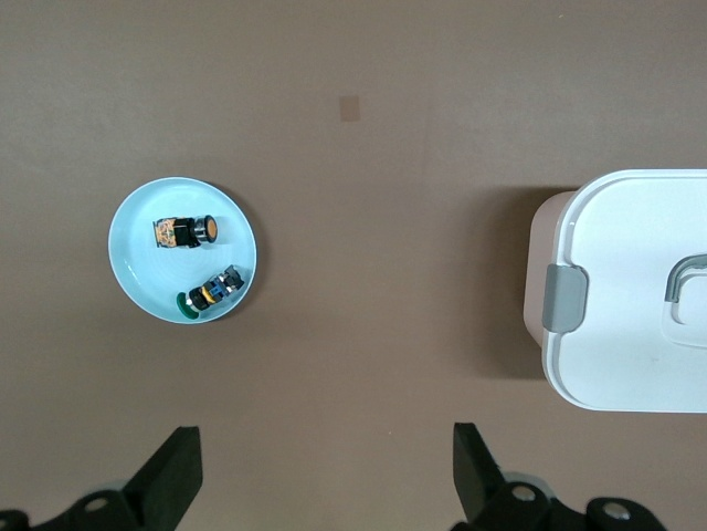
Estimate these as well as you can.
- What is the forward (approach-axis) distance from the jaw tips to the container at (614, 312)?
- ~23.9cm
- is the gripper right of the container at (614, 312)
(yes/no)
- No
